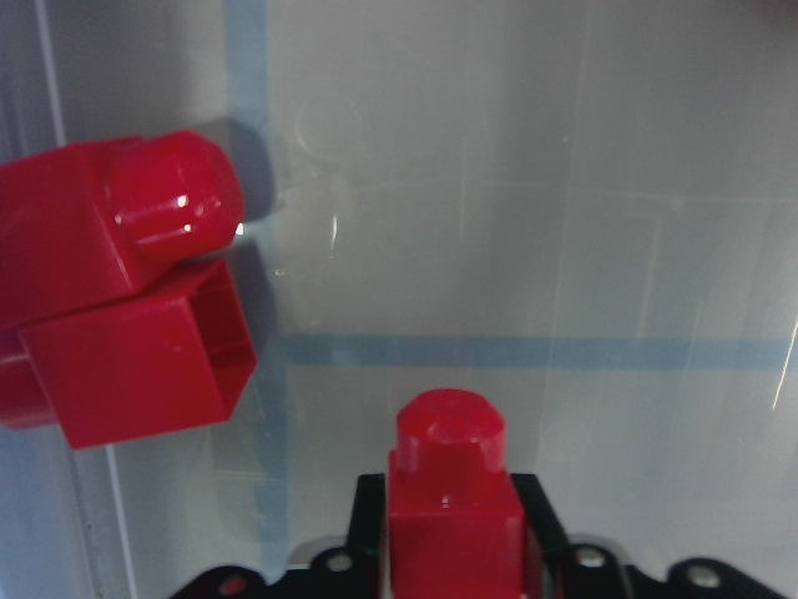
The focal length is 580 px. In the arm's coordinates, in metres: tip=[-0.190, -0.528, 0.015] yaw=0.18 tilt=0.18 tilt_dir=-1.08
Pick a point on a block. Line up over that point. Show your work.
Block: pixel (448, 501)
Spot straight below the gripper: (447, 509)
Gap right in the image: about -0.002 m
Gap up in the image: about 0.017 m
Image right, in the arm's axes = (cos(yaw), sin(yaw)) = (cos(0.18), sin(0.18)) = (0.984, 0.179)
Image up, in the arm's axes = (-sin(yaw), cos(yaw)) = (-0.179, 0.984)
Move = gap right * image right + gap up * image up = -0.002 * (0.984, 0.179) + 0.017 * (-0.179, 0.984) = (-0.005, 0.016) m
Target = tip + move = (-0.190, -0.528) + (-0.005, 0.016) = (-0.195, -0.512) m
Distance to move = sqrt((-0.005)^2 + 0.016^2) = 0.017 m
Lined up to begin with (within 0.02 m)? 0.017 < 0.02, so yes
